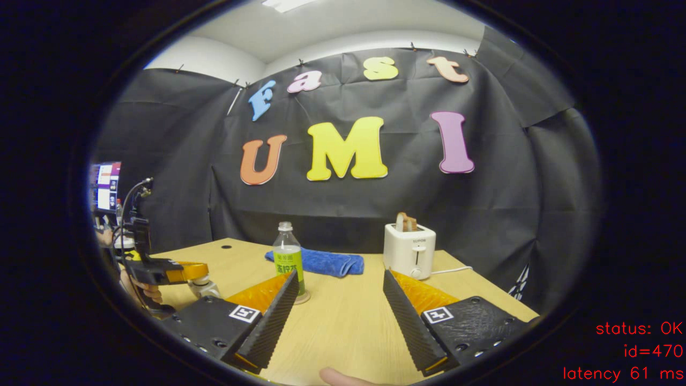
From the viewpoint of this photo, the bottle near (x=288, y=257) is 31.0 cm away.
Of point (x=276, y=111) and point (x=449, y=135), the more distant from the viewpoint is point (x=276, y=111).
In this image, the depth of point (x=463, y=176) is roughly 54.0 cm.
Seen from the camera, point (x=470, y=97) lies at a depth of 50.0 cm.
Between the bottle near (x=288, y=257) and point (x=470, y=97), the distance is 97.5 cm.
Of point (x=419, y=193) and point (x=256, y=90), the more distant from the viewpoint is point (x=256, y=90).
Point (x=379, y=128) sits 67.5 cm from the camera.
